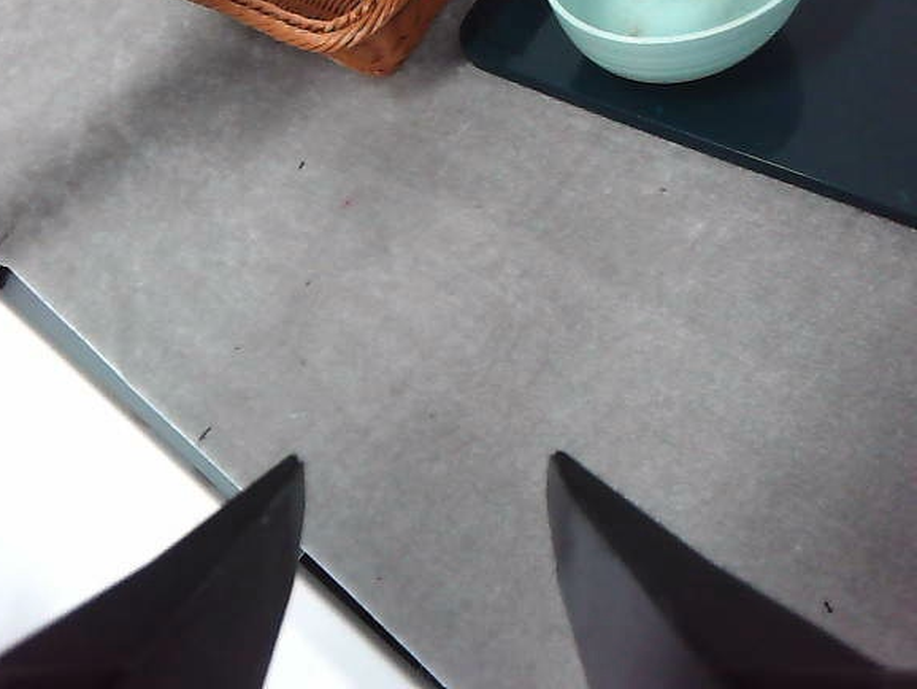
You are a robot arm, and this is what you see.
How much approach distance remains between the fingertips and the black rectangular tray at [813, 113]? approximately 8.8 inches
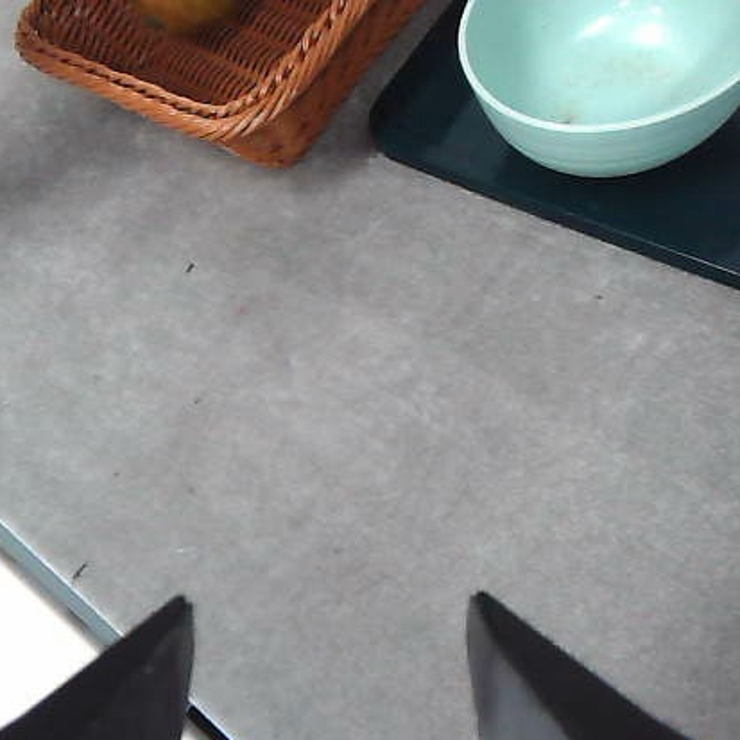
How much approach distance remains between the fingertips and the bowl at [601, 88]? approximately 11.4 inches
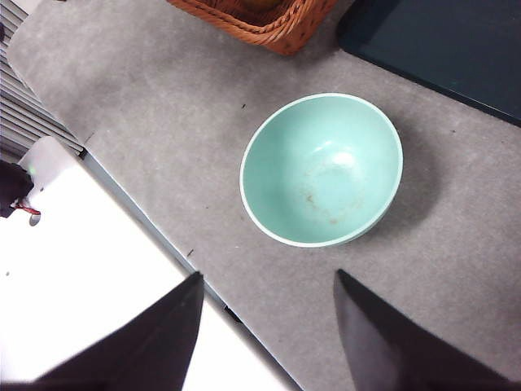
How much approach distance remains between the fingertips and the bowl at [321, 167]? approximately 8.0 inches
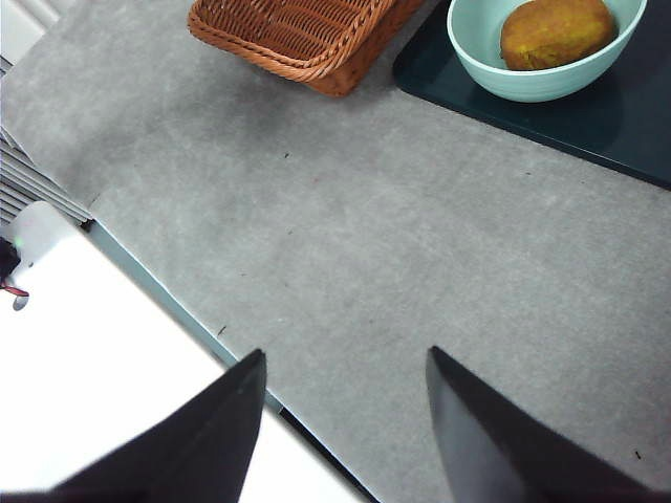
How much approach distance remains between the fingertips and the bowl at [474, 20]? approximately 11.0 inches
